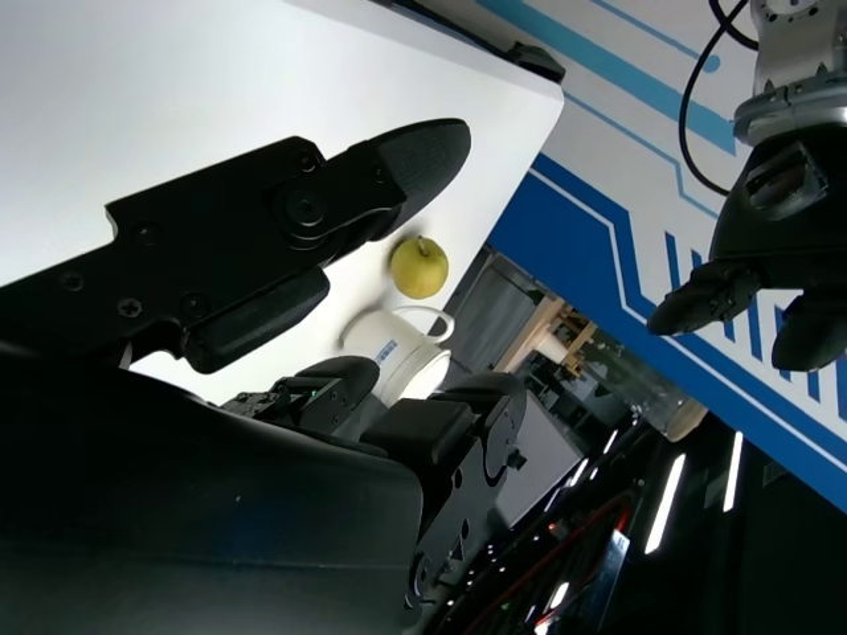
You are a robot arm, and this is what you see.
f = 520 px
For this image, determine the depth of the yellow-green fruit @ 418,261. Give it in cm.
around 54.9 cm
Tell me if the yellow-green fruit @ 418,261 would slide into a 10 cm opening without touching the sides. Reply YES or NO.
YES
